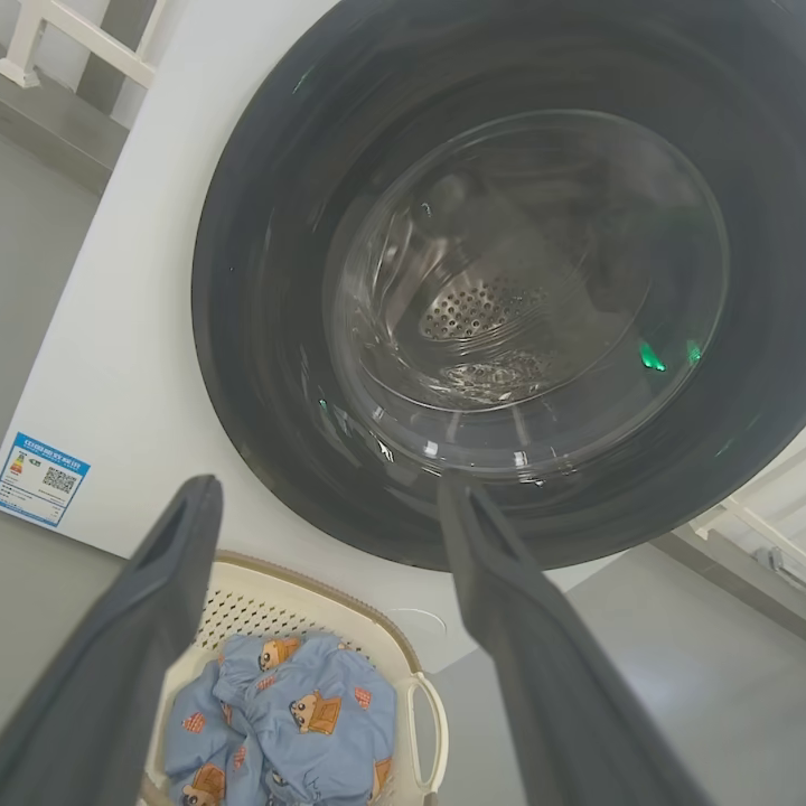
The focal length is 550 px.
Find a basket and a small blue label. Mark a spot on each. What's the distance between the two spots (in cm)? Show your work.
Basket: pixel (263, 600), depth: about 55.3 cm
Small blue label: pixel (39, 479), depth: about 50.5 cm
Gap in the image plane: about 23.8 cm
Depth gap = 55.3 - 50.5 = 4.8 cm
Straight-line distance = sqrt(gap in the image plane^2 + depth gap^2) = sqrt(23.8^2 + 4.8^2) = 24.3 cm
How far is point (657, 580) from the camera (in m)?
1.380
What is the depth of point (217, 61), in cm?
30.8
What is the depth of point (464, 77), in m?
0.306
